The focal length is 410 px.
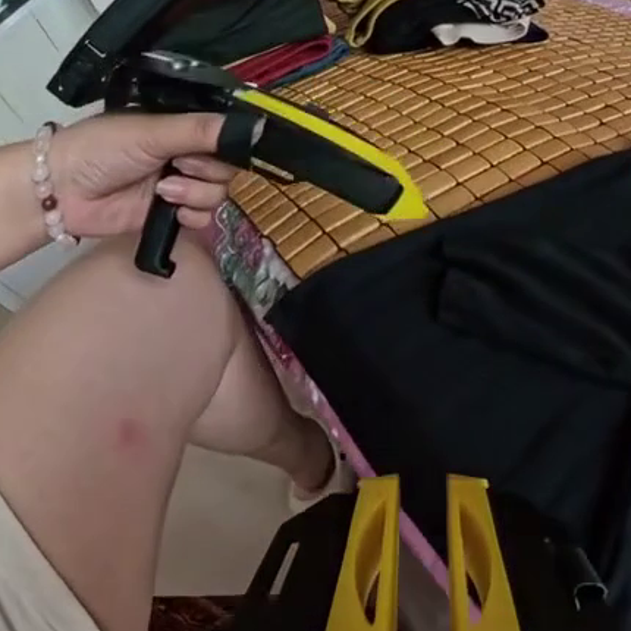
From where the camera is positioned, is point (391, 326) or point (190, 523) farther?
point (190, 523)

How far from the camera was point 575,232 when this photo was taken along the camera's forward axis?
0.845 feet

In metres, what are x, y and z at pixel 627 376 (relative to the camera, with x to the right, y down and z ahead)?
(0.172, 0.022, 0.188)

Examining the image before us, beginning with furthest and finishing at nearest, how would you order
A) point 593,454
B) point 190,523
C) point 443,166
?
point 190,523 > point 443,166 > point 593,454

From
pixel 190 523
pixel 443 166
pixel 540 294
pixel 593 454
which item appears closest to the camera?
pixel 593 454

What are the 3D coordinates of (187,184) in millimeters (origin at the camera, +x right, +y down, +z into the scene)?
(-74, -77, 240)

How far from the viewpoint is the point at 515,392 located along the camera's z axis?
0.208 meters

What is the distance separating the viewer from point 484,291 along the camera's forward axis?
24.9 cm

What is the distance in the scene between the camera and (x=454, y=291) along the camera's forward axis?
25.6 centimetres

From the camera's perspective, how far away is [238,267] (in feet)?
1.253

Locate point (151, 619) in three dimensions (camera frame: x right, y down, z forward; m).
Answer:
(-0.155, 0.231, 0.273)

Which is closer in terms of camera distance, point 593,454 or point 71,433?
point 593,454

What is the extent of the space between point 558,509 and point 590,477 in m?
0.026

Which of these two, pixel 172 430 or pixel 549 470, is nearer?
pixel 549 470

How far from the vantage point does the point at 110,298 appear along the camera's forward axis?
0.298m

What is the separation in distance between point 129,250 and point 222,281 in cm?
8.2

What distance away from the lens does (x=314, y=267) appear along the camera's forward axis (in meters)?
0.313

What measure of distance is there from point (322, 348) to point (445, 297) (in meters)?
0.086

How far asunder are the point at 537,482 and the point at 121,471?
0.256m

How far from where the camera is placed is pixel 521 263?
0.832ft

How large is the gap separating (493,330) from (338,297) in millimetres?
106

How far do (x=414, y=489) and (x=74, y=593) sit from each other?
206 mm

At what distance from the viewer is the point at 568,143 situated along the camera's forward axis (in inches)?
12.85
